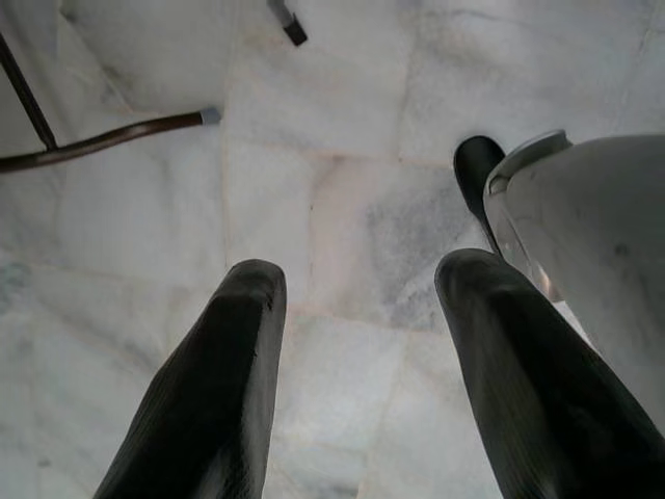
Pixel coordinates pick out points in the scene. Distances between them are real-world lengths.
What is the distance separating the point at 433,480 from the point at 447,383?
174 millimetres

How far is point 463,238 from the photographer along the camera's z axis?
61.0 cm

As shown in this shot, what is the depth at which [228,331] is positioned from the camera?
66mm

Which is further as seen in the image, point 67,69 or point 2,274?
point 2,274

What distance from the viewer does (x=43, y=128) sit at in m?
0.592

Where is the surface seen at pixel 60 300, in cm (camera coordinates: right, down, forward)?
(-53.3, 9.9, 81.2)

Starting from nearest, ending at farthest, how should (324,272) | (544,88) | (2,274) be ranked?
(544,88)
(324,272)
(2,274)

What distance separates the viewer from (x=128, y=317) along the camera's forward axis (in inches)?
30.44

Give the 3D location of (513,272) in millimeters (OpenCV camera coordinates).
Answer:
(35, 5, 83)

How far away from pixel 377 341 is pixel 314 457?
24.7cm

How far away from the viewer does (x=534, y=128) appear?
1.849 ft

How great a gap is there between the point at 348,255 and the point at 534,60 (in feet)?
1.197

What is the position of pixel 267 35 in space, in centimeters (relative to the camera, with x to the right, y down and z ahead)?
(-10.1, -31.2, 61.4)

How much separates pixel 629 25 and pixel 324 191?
17.39 inches

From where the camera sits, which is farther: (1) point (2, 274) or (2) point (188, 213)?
(1) point (2, 274)

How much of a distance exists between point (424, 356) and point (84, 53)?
2.392ft

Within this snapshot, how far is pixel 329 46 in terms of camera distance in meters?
0.598

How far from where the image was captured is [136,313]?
30.13 inches

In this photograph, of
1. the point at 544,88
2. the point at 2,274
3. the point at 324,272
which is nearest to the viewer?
the point at 544,88

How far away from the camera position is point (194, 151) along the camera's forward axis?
671 mm

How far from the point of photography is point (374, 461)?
70.6 cm

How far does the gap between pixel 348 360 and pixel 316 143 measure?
1.125 ft

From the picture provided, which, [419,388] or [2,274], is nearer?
[419,388]
